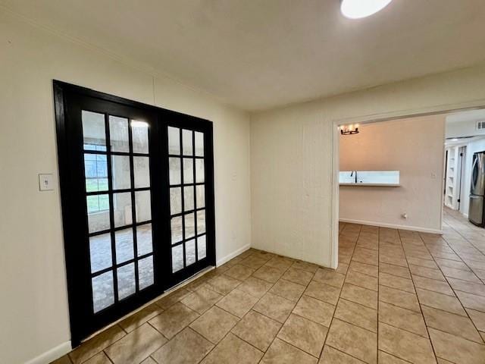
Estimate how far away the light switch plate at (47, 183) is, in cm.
150.8
